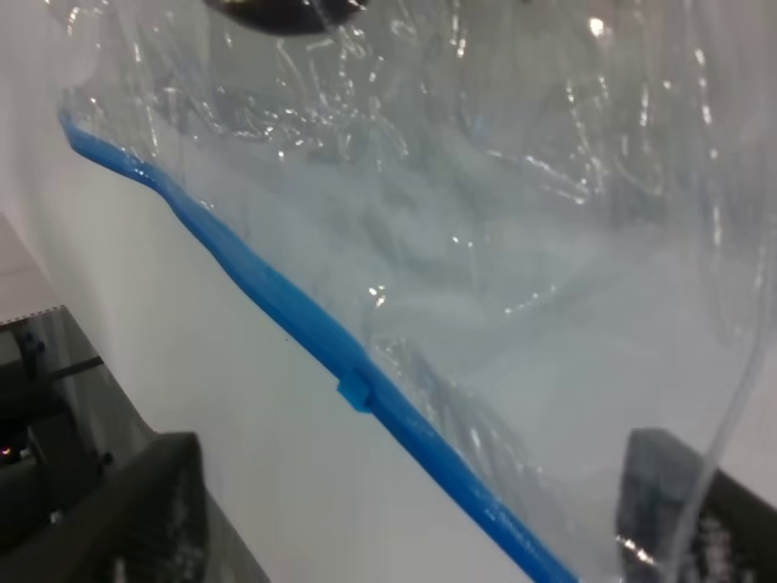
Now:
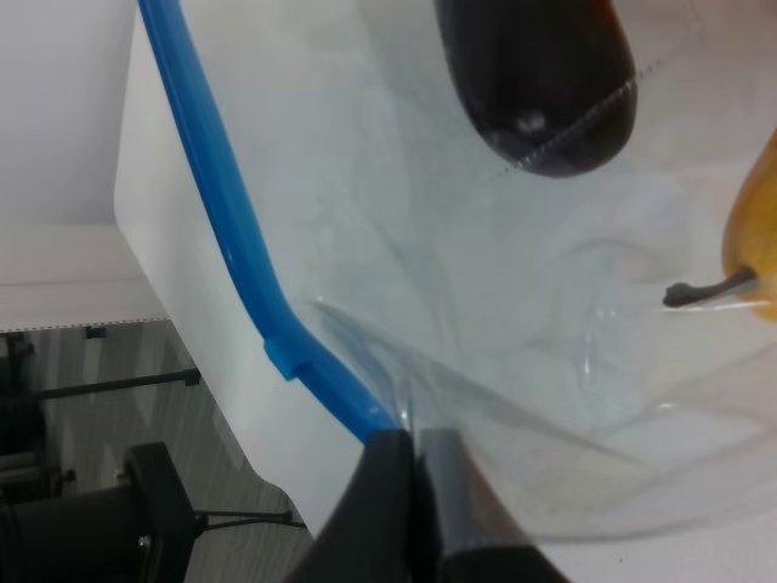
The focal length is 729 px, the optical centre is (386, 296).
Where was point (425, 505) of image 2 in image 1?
on the gripper
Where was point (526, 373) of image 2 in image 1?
[310, 258]
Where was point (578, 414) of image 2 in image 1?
[360, 292]
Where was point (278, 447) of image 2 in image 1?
[160, 396]
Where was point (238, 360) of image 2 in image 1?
[109, 314]
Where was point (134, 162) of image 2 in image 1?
out of view
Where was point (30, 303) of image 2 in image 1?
out of view
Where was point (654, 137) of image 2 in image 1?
out of view
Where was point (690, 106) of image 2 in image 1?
out of view
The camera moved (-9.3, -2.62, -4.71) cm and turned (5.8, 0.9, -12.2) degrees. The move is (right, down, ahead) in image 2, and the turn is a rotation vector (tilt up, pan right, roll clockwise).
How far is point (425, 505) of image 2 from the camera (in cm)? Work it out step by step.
Match in image 1: it moves with the camera, so can't triangulate
Depth ≈ 9.9 cm
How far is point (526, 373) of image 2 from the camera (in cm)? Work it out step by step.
Match in image 1: (310, 258)
Lens distortion: small
Without the rotation = (310, 258) rotated by (-5.8, -0.9, 12.2) degrees = (301, 315)
Disparity in x = 301 - 526 = -225 px
Pixels from centre = 301 - 386 = -85 px
Depth = (focal length × move right - pixels from centre × move ahead) / disparity = (729 × (-9.3) - (-85) × (-4.71)) / (-225) = (-6779.7 - 400.35) / (-225) = -7180.05 / (-225) = 31.9 cm
